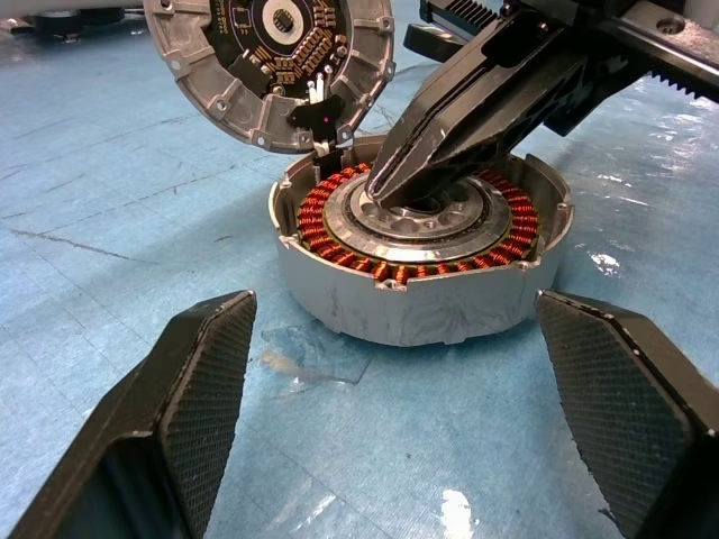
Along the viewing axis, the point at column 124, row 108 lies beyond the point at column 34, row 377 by 18.2 centimeters.
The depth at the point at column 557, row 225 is 12.7 centimeters.
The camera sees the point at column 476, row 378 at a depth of 12.2 centimeters.
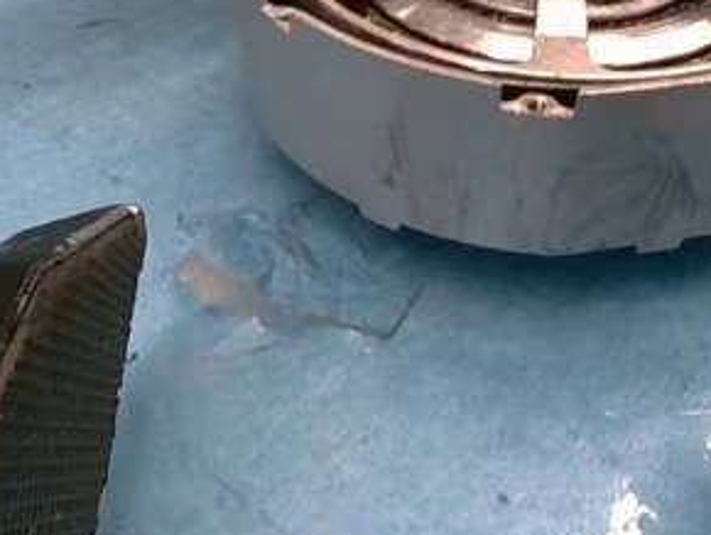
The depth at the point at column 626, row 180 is 10.9 centimeters.
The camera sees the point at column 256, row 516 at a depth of 10.3 centimeters.
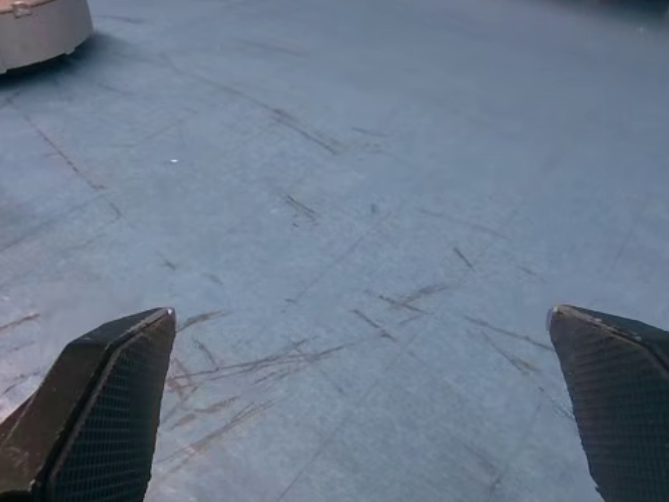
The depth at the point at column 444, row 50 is 32.4 centimeters.
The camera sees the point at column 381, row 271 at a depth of 18.1 centimeters.
